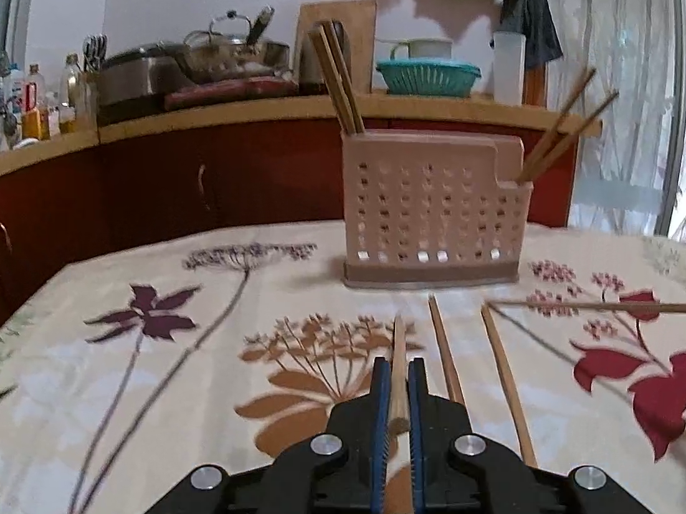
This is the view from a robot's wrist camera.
Q1. will need to grip the pink perforated utensil basket at (436, 209), how wide is it
Reply in plain English.
A1. I'd say 18.0cm.

Q2. Estimate how far from the lens the wooden chopstick at (505, 375) is. Reply in plain English.
A2. Around 25.5cm.

Q3. Pick the nearer of the kettle at (308, 80) and the pink perforated utensil basket at (436, 209). Reply in plain English.
A3. Should be the pink perforated utensil basket.

